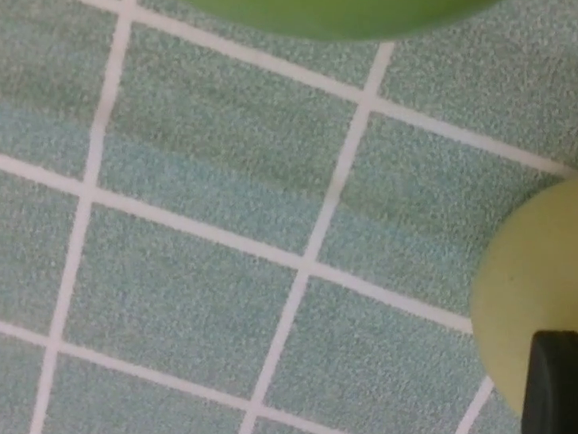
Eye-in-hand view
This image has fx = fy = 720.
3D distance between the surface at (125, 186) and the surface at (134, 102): 0.02 m
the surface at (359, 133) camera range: 0.14 m
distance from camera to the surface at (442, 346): 0.16 m
